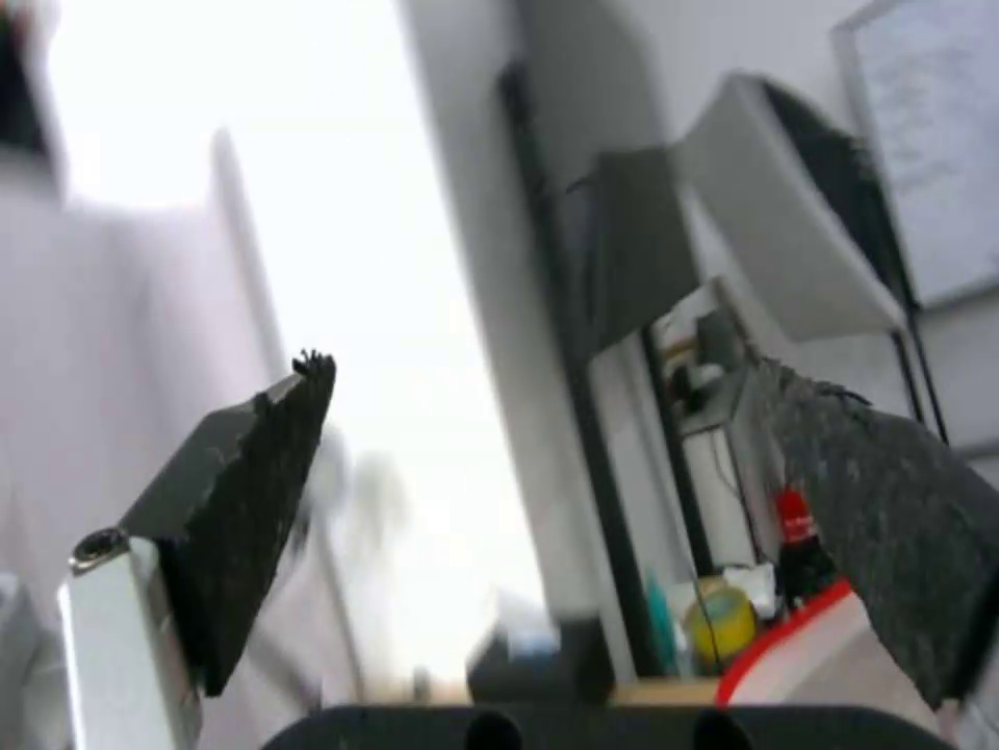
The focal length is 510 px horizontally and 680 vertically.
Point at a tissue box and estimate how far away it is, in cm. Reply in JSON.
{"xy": [573, 675], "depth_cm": 73.6}
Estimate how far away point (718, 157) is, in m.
1.483
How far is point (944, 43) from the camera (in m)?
2.032
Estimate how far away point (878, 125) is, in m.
2.182
